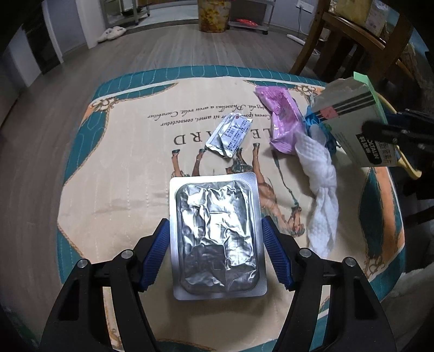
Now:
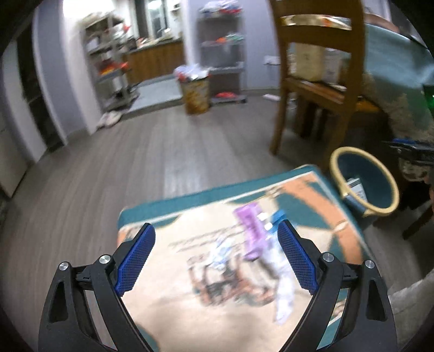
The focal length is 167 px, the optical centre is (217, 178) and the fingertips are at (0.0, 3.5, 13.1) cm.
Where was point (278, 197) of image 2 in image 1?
[310, 97]
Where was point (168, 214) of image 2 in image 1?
[159, 82]
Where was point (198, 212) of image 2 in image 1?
[204, 83]
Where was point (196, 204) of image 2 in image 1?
[201, 75]
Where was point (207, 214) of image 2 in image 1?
[216, 87]
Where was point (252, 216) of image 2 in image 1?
[284, 95]
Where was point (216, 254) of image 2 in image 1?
[221, 133]
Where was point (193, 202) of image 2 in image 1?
[198, 72]
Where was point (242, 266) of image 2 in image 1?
[260, 164]
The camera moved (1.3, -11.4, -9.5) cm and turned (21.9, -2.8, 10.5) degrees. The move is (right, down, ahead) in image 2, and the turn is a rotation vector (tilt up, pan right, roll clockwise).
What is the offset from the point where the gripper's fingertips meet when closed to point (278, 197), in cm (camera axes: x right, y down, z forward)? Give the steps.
Same point in image 1: (310, 97)
Lens distortion: too large to triangulate
Estimated depth ≈ 35.0 cm
Right of the camera ≈ 13.5 cm
Down from the camera ≈ 4.2 cm
Offset = (right, down, depth) - fingertips = (13.5, 4.2, 35.0) - (0.0, 3.5, 13.1) = (13.5, 0.7, 21.9) cm
If I closed now, would that point be between the fingertips? no
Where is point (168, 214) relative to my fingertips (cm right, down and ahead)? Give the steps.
Same point in image 1: (159, 82)
Lens distortion: too large to triangulate
Estimated depth ≈ 33.7 cm
Right of the camera ≈ -10.3 cm
Down from the camera ≈ 7.6 cm
Offset = (right, down, depth) - fingertips = (-10.3, 7.6, 33.7) - (0.0, 3.5, 13.1) = (-10.3, 4.1, 20.6) cm
If I closed now, would that point be between the fingertips? no
